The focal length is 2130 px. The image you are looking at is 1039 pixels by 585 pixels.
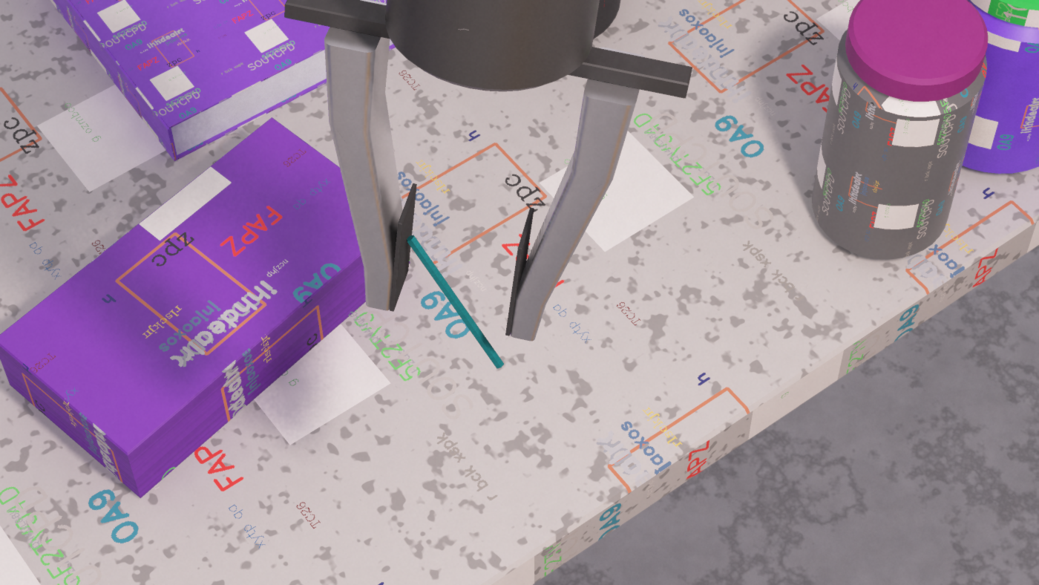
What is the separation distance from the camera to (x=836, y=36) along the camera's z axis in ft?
3.624

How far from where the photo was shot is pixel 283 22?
1077mm

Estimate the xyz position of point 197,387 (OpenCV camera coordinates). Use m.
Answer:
(-0.142, 0.042, 0.936)

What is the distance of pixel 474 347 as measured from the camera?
994 millimetres

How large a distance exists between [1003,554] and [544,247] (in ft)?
4.144

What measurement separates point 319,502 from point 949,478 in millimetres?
1090

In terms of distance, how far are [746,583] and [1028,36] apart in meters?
0.972

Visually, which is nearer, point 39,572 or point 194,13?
point 39,572

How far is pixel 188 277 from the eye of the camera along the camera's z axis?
970 millimetres

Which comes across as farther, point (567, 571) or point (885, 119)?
point (567, 571)

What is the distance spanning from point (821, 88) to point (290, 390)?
31.7cm

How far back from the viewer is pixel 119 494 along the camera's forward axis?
37.41 inches

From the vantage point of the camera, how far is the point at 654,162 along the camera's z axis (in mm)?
1057

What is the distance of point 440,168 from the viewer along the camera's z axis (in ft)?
3.464

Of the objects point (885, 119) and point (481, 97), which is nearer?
point (885, 119)

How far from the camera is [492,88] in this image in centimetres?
65.0

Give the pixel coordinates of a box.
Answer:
[194, 309]

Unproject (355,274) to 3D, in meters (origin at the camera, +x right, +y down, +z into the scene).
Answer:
(-0.076, -0.008, 0.984)
